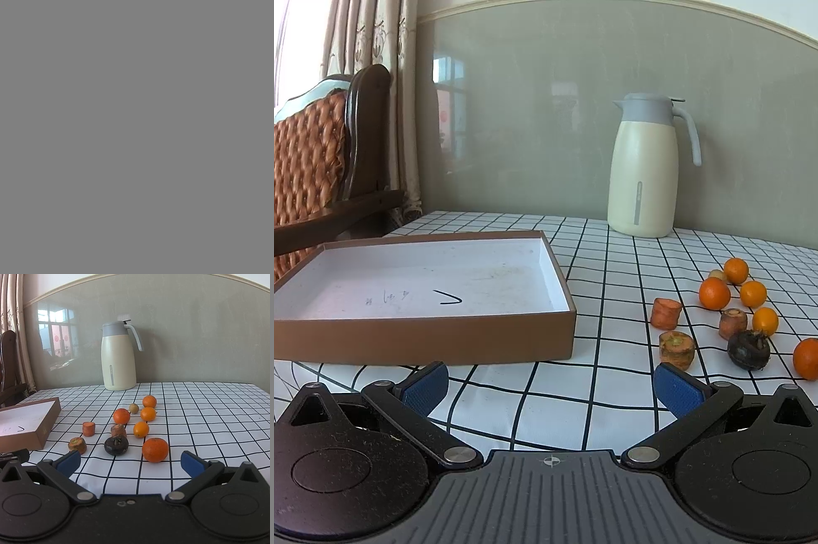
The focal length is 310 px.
For pixel (496, 183) and the empty brown box near (406, 289), how much farther from the camera is the first?
~374 mm
For pixel (464, 134) and pixel (620, 46), how much farther from the camera is the first?
~147 mm
Which lies at the greater depth: pixel (604, 219) or pixel (358, 211)?
pixel (604, 219)
Measure the straight-line distance from pixel (297, 190) to pixel (620, 46).
~842 mm
Tell me the distance from the viewpoint to pixel (763, 191).
~592 mm
What is the depth value of pixel (297, 190)?
~586 mm
